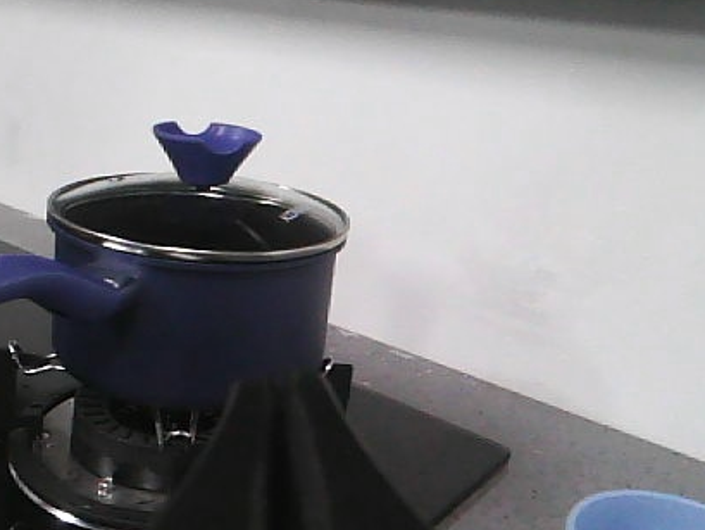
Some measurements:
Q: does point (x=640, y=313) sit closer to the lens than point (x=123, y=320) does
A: No.
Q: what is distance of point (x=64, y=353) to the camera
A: Point (x=64, y=353) sits about 44.0 cm away.
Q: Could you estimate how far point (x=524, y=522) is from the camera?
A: Maybe 51.2 cm.
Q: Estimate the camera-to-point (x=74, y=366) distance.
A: I'd say 43.6 cm.
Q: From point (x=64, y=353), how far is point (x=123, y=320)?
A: Somewhere around 5.0 cm.
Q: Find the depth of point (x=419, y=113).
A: It's about 67.5 cm away.
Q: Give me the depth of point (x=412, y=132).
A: About 68.2 cm.
